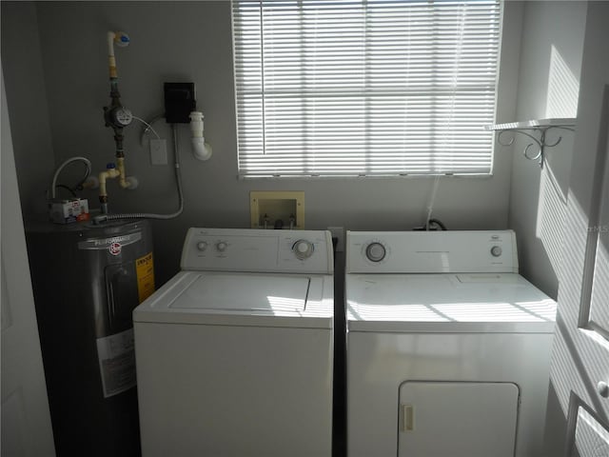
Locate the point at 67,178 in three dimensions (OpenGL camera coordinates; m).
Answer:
(-1.21, 0.25, -2.07)

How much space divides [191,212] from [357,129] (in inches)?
37.0

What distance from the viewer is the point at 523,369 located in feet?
4.36

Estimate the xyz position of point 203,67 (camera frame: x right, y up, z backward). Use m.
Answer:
(-0.49, 0.78, -1.96)

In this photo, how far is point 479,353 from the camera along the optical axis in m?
1.33

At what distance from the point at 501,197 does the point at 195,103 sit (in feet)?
5.12

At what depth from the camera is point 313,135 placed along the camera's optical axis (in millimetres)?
2014

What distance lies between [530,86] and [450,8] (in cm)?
51

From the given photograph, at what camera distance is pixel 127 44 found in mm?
1926

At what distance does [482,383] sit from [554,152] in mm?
927

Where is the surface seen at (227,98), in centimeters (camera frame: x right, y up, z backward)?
(-37, 63, -198)

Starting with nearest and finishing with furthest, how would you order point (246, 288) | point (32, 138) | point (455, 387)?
point (455, 387)
point (246, 288)
point (32, 138)

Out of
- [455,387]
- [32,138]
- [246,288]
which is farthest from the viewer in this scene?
[32,138]

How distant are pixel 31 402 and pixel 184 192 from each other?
1.12 meters

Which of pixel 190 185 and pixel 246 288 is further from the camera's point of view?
pixel 190 185

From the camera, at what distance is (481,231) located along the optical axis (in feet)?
6.00

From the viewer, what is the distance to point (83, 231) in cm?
148

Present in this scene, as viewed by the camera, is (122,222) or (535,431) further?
(122,222)

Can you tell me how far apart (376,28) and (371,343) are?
144 cm

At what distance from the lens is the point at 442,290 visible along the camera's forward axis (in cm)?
161

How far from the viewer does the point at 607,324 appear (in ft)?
3.22

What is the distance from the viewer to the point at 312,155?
2031mm
